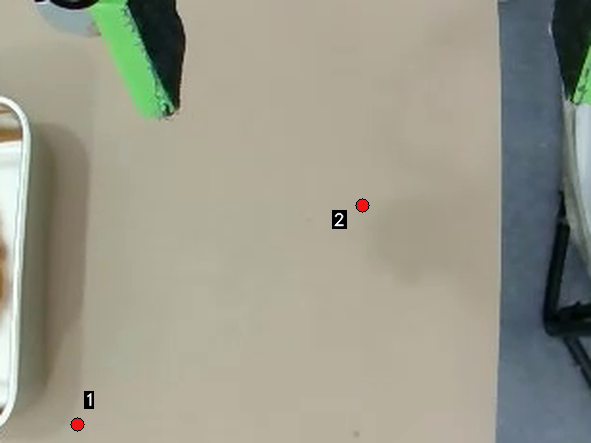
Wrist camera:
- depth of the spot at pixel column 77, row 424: 37.8cm
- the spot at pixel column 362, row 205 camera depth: 38.8cm
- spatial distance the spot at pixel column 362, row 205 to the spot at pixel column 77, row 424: 20.7cm
